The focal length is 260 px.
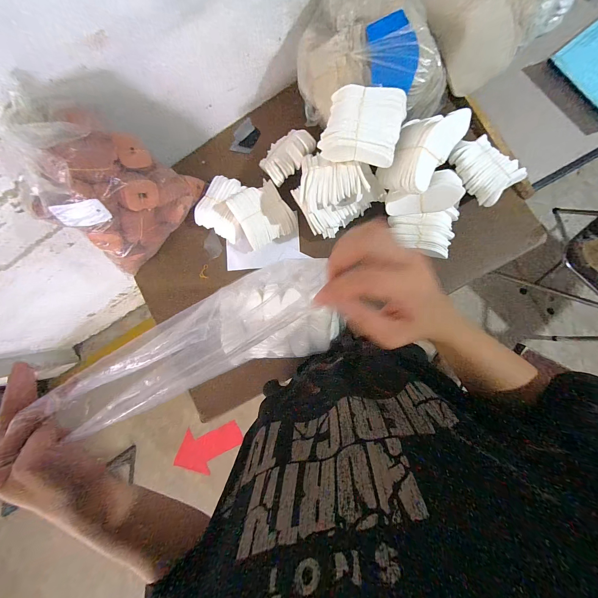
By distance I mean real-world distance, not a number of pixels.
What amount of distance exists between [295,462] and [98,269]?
4.484 ft

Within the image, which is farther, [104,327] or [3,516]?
[104,327]

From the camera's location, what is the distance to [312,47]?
54.5cm

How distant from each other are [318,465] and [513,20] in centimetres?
82.4

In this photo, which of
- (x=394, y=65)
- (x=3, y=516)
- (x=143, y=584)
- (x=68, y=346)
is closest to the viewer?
(x=3, y=516)

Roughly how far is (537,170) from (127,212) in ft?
3.402

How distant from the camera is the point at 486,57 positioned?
528 millimetres

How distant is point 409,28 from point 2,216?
3.377 feet

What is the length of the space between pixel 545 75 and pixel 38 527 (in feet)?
3.883

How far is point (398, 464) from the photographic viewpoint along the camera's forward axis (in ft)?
0.717

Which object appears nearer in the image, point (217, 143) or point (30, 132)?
point (30, 132)

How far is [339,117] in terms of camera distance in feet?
1.638

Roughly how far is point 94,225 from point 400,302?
646 mm

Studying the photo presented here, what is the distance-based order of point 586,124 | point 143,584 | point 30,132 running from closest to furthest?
point 143,584, point 30,132, point 586,124

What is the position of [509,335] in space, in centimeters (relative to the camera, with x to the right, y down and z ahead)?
(109.0, 19.0, 133.4)

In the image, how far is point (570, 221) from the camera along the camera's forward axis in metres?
1.302

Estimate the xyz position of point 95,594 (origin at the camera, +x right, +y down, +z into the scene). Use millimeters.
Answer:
(-213, 309, 269)

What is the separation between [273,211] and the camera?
2.170ft

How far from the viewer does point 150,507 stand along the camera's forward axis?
328mm

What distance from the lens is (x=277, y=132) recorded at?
2.520ft

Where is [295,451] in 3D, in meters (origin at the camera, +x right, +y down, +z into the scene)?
(-0.004, 0.167, 0.282)

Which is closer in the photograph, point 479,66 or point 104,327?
point 479,66

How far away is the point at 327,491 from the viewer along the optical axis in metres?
0.223
